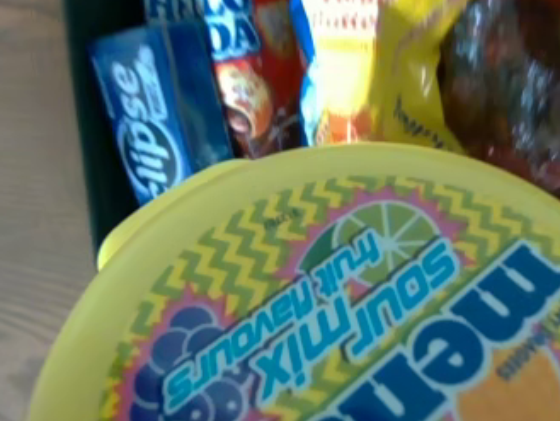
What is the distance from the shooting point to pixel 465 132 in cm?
15.9

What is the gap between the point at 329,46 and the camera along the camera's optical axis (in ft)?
0.410

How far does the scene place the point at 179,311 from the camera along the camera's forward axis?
7.0cm

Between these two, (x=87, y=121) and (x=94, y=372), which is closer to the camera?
(x=94, y=372)

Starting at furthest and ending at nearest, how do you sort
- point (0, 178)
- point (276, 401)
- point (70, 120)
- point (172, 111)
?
point (0, 178)
point (70, 120)
point (172, 111)
point (276, 401)

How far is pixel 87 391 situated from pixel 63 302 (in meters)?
0.303

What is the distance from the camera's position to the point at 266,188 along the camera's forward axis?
7.8cm

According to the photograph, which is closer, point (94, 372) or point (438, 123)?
point (94, 372)

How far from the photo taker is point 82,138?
0.669ft

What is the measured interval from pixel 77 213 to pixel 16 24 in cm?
10.6

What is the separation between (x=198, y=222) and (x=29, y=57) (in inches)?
11.17

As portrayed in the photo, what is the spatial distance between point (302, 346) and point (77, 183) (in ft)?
0.926

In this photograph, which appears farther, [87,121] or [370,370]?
[87,121]

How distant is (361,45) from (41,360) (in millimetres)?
327

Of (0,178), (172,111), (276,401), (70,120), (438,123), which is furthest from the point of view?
(0,178)

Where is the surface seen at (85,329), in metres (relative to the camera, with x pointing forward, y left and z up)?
(0.070, 0.023, -0.015)

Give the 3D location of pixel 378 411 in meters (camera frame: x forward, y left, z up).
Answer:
(0.059, -0.011, -0.022)

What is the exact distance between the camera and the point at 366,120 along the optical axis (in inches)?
5.02

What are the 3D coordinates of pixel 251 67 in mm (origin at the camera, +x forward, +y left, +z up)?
(193, 9, 49)

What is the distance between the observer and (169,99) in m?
0.186

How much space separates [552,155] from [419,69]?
0.190 ft

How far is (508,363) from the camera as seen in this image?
6.0 cm

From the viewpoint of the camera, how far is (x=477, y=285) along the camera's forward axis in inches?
2.60
